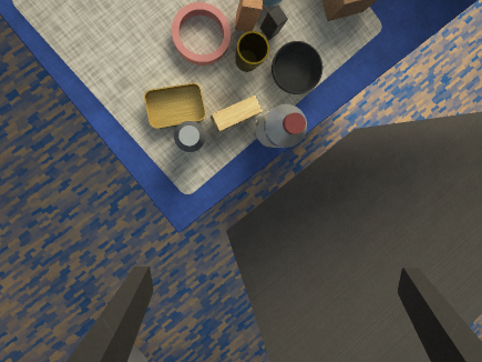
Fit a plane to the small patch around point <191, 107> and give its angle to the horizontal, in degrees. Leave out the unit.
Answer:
0
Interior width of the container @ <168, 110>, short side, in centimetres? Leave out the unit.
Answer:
6
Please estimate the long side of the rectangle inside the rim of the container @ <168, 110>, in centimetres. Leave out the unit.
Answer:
9
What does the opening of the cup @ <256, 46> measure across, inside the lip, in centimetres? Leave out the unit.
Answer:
5
